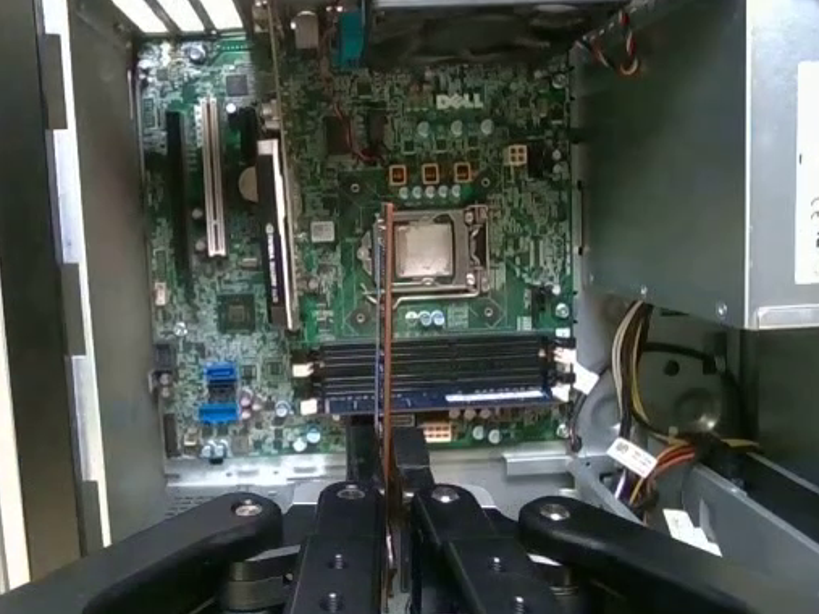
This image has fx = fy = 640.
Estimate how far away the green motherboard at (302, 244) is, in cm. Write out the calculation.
Actual span ≈ 24.4 cm
Opposite edges: (150, 249), (570, 236)
Span in pixels = √((570 - 150)² + (249 - 236)²) = 420 px
Depth = focal length · actual span / span in pixels = 640 · 24.4 / 420 = 37.2 cm
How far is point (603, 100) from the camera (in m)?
0.342
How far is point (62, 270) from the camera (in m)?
0.216
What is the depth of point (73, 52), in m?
0.217
